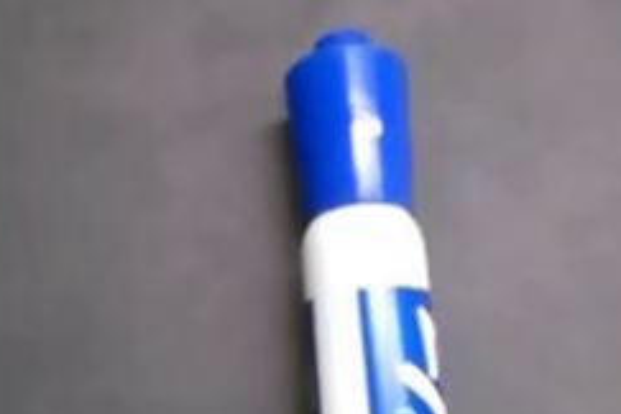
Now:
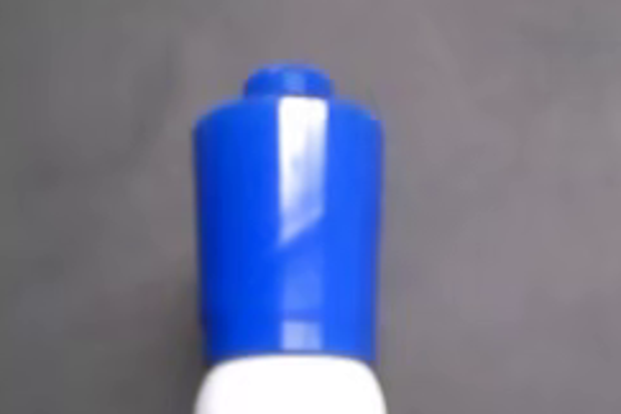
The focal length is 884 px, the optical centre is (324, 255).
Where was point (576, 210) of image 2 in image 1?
out of view
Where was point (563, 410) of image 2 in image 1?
[617, 281]
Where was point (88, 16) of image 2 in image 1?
out of view
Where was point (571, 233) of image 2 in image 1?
out of view
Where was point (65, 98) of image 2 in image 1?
out of view
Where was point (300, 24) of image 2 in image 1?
out of view
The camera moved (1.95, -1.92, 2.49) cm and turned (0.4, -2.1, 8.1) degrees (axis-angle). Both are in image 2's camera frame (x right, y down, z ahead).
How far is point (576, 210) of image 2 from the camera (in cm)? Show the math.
Match in image 1: out of view, so can't triangulate
Depth by eye ≈ 10.6 cm
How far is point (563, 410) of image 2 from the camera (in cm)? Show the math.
Match in image 1: (617, 281)
Lens distortion: small
Without the rotation = (617, 281) rotated by (-0.4, 2.1, -8.1) degrees = (655, 243)
Shift in y = 243 - 410 = -167 px
Pixels from centre = 243 - 255 = -12 px
Depth = (focal length · move down - pixels from centre · move ahead) / shift = (884 · (-1.92) - (-12) · 2.49) / (-167) = (-1697.28 - (-29.88)) / (-167) = -1667.4 / (-167) = 10.0 cm
